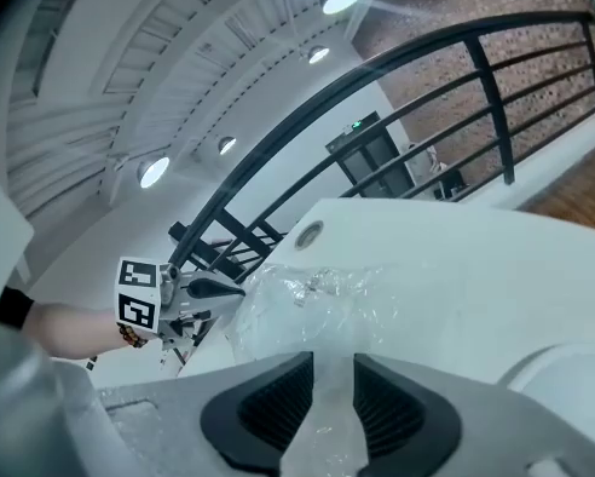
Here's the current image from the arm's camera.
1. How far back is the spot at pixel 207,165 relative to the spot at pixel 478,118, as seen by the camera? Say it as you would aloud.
four hundred seventy-seven centimetres
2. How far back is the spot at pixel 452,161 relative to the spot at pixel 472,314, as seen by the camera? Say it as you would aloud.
three hundred fourteen centimetres
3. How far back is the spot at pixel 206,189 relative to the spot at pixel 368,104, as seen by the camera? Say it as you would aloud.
one hundred eleven centimetres
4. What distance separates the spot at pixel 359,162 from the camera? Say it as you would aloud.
five hundred forty-nine centimetres
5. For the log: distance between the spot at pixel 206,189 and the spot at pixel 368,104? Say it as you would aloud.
five hundred thirty-one centimetres
